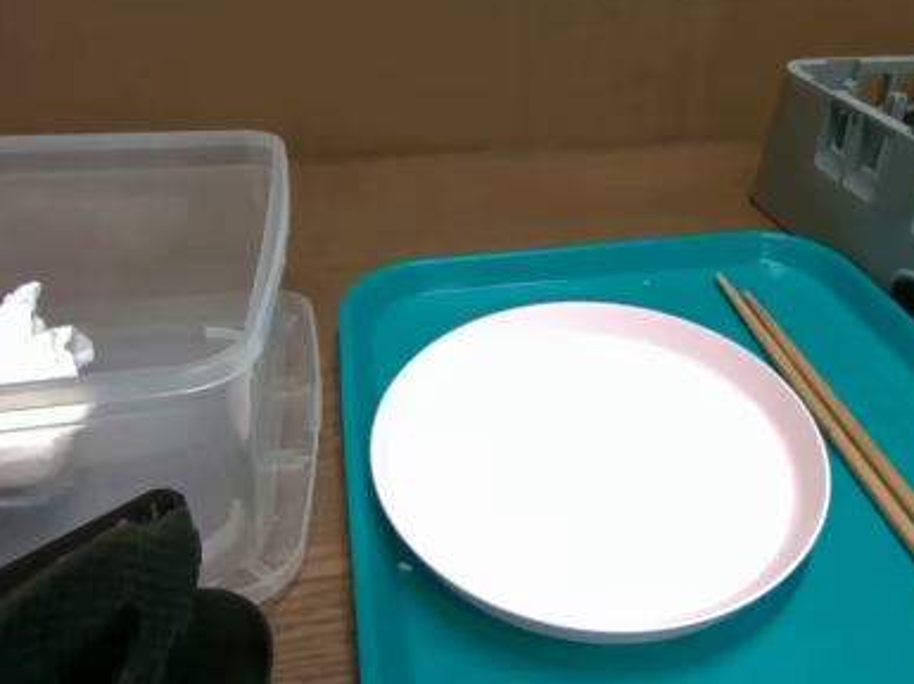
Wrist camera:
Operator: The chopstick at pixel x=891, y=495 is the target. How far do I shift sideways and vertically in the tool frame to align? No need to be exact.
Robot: 14 cm to the right, 16 cm down
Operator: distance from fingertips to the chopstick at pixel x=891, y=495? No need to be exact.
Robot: 27 cm
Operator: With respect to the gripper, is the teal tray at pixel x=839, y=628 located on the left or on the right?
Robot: right
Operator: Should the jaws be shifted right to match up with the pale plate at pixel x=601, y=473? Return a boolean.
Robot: true
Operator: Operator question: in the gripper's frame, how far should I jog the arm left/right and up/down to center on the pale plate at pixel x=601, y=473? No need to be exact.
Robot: 1 cm to the right, 15 cm down
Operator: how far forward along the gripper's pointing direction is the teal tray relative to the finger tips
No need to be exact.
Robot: 12 cm
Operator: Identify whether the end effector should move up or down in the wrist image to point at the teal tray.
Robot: down
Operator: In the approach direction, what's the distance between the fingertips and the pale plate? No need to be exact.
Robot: 18 cm
